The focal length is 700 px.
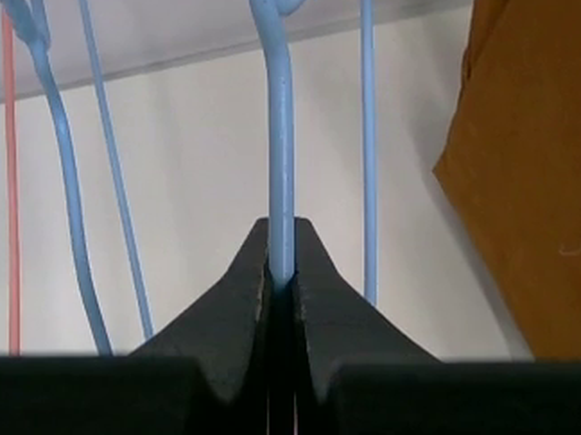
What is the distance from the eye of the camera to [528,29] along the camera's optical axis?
1.197 feet

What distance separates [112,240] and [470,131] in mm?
319

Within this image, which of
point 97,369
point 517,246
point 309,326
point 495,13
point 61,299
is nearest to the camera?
point 97,369

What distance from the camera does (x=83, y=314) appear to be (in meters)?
0.588

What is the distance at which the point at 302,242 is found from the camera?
128 mm

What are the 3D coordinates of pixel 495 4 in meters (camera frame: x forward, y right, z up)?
(0.384, 0.116, 0.120)

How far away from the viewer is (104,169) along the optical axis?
24.87 inches

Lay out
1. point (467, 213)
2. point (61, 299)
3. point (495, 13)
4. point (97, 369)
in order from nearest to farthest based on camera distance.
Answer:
point (97, 369), point (495, 13), point (467, 213), point (61, 299)

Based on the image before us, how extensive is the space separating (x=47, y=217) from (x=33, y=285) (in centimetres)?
6.1

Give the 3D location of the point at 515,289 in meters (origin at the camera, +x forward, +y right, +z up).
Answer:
(0.490, 0.155, -0.049)

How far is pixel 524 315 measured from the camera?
0.491 m

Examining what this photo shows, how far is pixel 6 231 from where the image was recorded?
614mm

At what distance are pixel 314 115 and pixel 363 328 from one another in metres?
0.565

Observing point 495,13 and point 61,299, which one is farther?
point 61,299

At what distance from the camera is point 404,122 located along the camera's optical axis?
2.090 feet

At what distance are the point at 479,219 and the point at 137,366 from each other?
1.612 ft

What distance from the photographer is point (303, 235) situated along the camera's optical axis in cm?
13.4

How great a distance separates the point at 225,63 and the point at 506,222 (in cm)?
32.3

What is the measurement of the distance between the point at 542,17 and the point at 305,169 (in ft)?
0.995

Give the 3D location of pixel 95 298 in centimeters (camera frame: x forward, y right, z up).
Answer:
(59.2, -16.2, -6.6)

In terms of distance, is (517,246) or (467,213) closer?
(517,246)

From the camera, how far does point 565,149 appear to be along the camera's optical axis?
37.8cm
